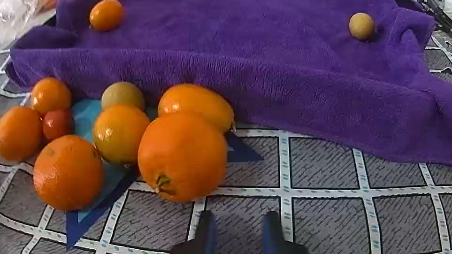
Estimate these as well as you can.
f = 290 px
Q: in the frame, does the tiny red fruit at pixel (57, 124) sit left or right of the biggest orange at pixel (182, 156)?
A: left
Q: Is the 2 cm finger gap wide enough to fit the biggest orange at pixel (182, 156)? Yes or no?
A: No
